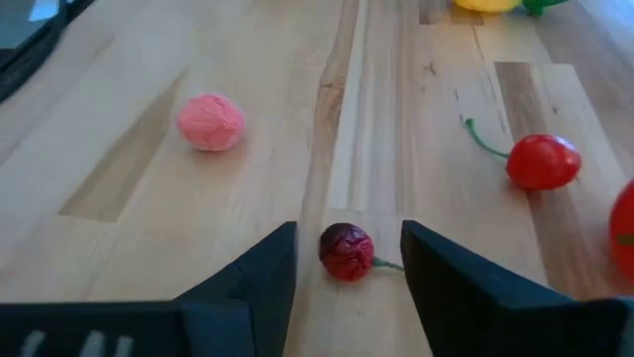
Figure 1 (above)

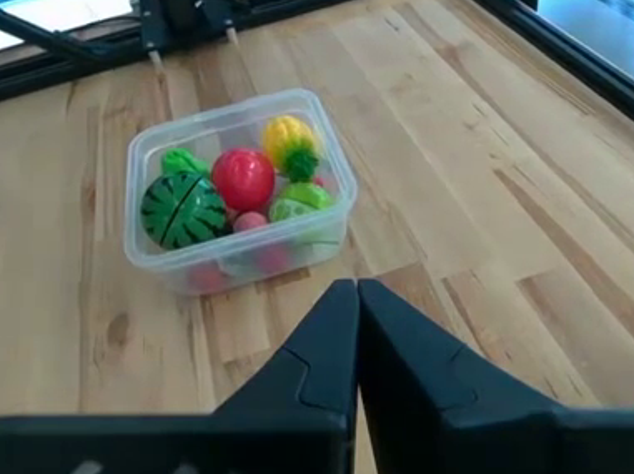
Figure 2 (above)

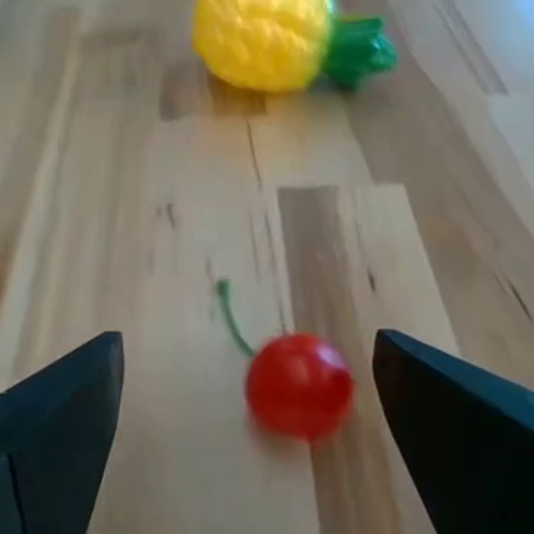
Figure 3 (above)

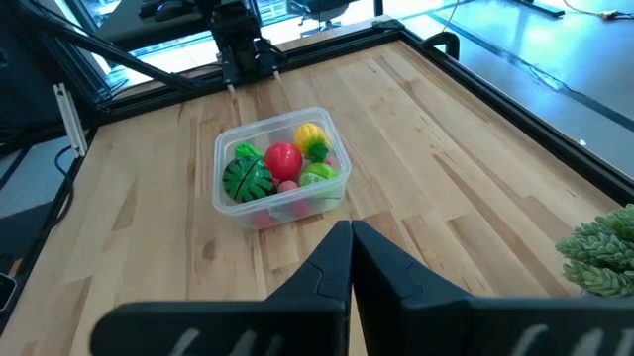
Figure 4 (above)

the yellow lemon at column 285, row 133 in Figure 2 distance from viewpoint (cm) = 45.3
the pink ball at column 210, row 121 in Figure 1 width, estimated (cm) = 2.8
